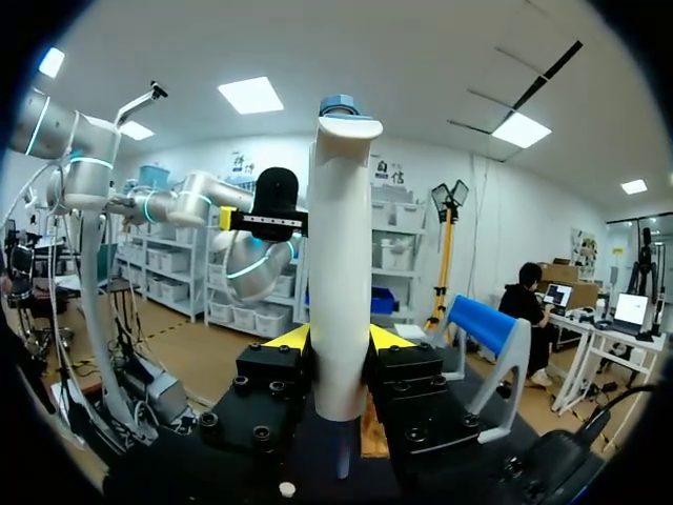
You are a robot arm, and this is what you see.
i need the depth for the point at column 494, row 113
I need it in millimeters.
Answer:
The camera is 1565 millimeters from the point at column 494, row 113.
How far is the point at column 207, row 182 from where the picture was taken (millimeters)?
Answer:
It's about 605 millimeters away.
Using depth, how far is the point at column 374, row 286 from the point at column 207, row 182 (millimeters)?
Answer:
Around 2265 millimeters.
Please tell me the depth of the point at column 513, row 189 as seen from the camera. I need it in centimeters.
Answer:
Roughly 246.3 centimeters.
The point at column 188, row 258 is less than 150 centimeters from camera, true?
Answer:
nope
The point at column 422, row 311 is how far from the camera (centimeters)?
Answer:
Roughly 247.9 centimeters from the viewpoint.
